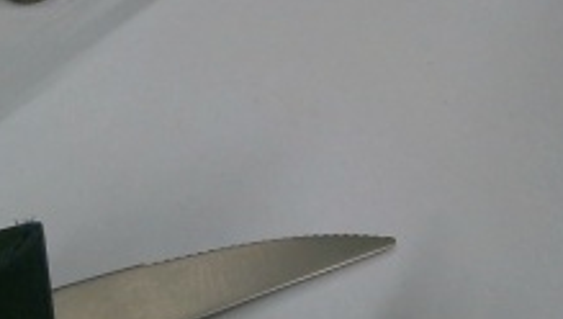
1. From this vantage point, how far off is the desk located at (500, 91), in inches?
It's roughly 8.7 in from the lens.
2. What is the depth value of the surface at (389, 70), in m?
It's about 0.219 m away.
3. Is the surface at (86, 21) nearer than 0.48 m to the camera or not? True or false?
True
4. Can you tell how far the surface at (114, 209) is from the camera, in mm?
Approximately 161 mm.
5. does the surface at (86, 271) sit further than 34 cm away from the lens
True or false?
False
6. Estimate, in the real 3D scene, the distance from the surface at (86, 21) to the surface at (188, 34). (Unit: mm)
Approximately 38 mm.
